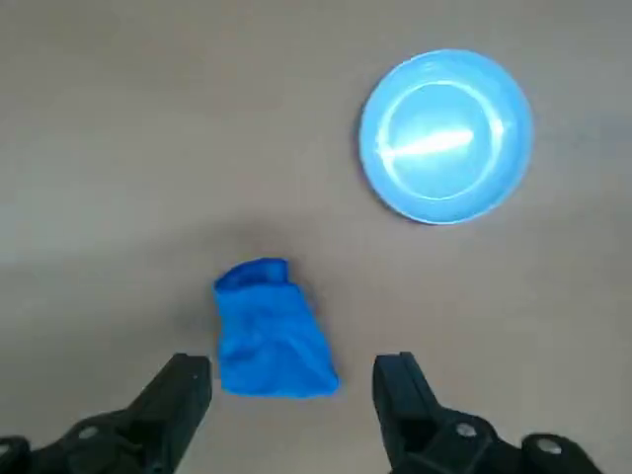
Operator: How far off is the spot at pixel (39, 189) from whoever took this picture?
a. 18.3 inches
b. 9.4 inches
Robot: a
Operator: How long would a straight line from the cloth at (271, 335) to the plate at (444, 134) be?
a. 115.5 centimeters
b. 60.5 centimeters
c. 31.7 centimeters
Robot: c
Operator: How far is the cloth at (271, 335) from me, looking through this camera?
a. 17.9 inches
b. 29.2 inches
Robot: a
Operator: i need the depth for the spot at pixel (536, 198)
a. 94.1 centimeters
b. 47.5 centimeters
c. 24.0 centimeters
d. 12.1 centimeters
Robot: b
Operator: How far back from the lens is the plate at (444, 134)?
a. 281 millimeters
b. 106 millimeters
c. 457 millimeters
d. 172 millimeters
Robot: c
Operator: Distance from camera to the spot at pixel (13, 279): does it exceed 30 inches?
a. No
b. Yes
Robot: a
